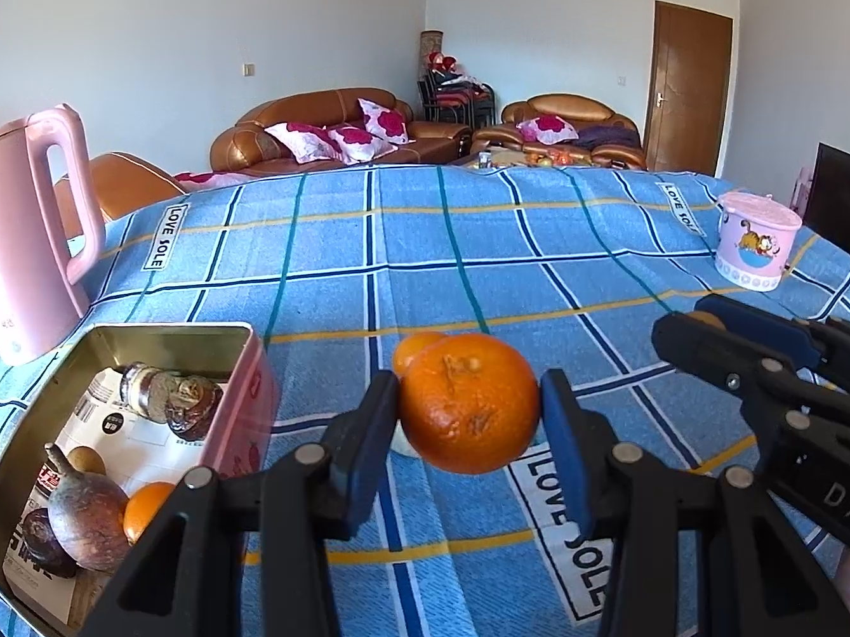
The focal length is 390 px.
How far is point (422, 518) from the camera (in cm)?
14.6
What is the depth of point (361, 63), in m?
3.122
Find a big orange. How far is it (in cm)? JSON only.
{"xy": [469, 413], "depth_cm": 10.3}
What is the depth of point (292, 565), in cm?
4.6
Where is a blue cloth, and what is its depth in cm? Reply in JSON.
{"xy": [415, 260], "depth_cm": 33.8}
